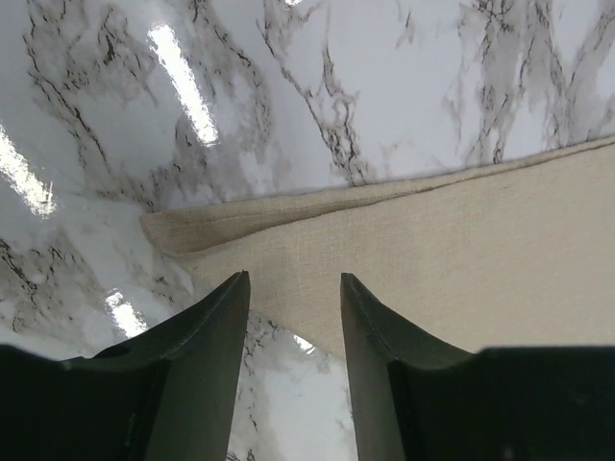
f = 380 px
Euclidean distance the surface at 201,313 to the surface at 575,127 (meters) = 0.293
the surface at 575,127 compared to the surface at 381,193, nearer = surface at 381,193
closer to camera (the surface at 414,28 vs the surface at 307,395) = surface at 414,28
